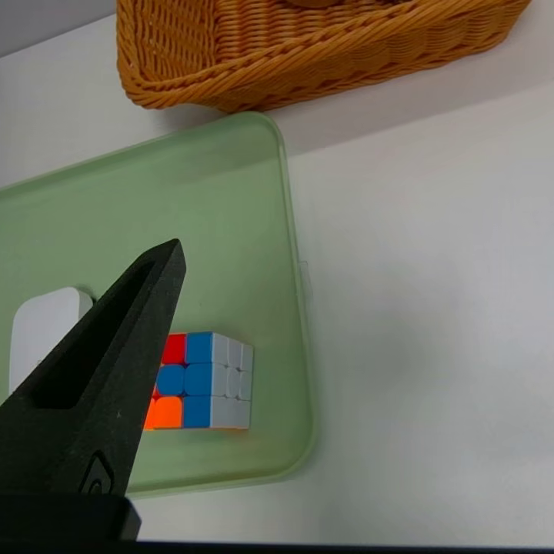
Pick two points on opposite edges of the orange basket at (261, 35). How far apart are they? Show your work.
Real size ≈ 23.9 cm
Opposite edges: (118, 56), (464, 56)
Apparent size = 464 - 118 = 346 px
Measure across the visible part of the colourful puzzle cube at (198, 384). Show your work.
Real size ≈ 5.4 cm
Opposite edges: (198, 332), (198, 428)
Apparent size = 428 - 332 = 96 px
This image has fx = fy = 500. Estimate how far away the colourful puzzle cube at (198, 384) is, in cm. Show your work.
Distance from the camera = focal length · real size / apparent size = 500 · 5.4 / 96 = 28.1 cm
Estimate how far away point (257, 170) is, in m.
0.382
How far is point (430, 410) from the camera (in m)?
0.304
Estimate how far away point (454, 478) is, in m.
0.290
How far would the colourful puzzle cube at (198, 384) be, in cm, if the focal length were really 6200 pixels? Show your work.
Distance from the camera = focal length · real size / apparent size = 6200 · 5.4 / 96 = 348.8 cm
